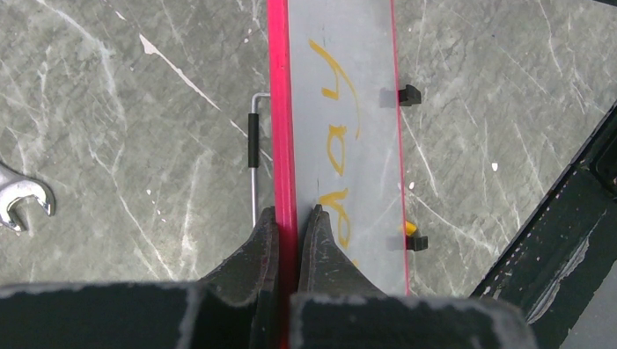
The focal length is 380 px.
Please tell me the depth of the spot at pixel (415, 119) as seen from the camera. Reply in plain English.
Looking through the camera, the spot at pixel (415, 119) is about 0.411 m away.
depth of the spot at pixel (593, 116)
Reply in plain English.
From the lens, the spot at pixel (593, 116) is about 0.461 m away.
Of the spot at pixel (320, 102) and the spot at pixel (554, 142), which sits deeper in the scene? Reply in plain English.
Depth comparison of the spot at pixel (320, 102) and the spot at pixel (554, 142): the farther is the spot at pixel (554, 142).
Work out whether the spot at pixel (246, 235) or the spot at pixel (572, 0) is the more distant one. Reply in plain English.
Seen from the camera, of the spot at pixel (246, 235) and the spot at pixel (572, 0) the further one is the spot at pixel (572, 0).
